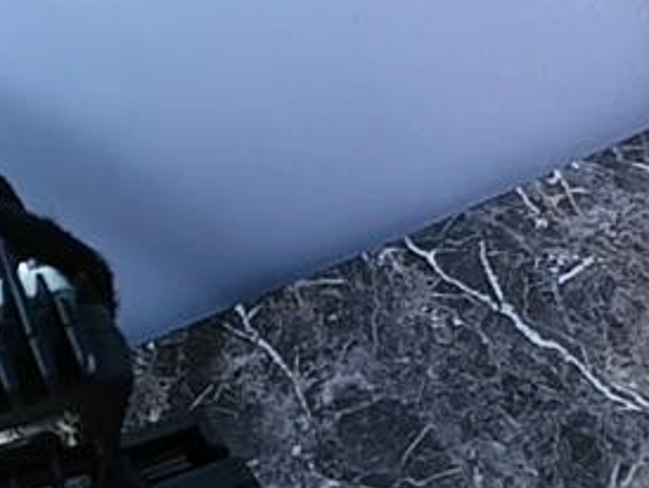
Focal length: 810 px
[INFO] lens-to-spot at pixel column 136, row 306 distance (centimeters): 73.0
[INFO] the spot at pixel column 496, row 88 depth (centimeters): 75.0
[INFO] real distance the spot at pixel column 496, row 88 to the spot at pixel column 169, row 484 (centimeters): 64.3
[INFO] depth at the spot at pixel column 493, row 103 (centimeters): 75.5
